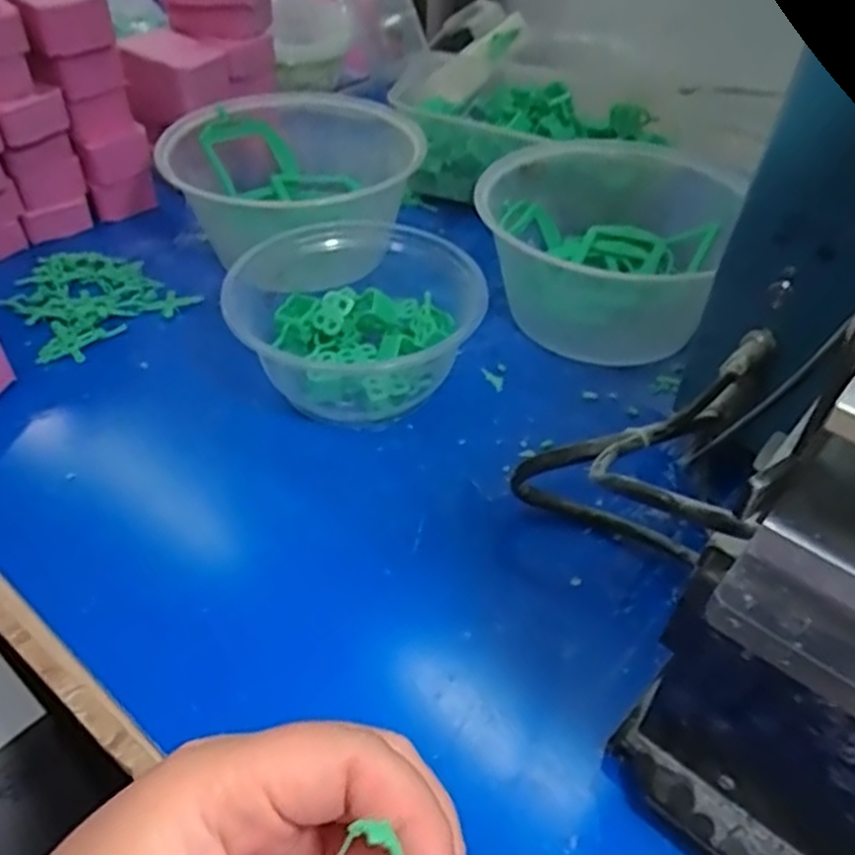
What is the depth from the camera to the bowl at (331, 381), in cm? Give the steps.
Opposite edges: (220, 304), (488, 304)
Actual size across the view ≈ 14.7 cm
Size in the image = 488 - 220 = 268 px
Focal length ≈ 750 px
Depth = focal length * actual size / size in the image = 750 * 14.7 / 268 = 41.1 cm
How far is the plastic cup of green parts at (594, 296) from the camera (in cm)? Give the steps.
Opposite edges: (474, 201), (744, 201)
Actual size across the view ≈ 17.3 cm
Size in the image = 744 - 474 = 270 px
Depth = focal length * actual size / size in the image = 750 * 17.3 / 270 = 48.1 cm
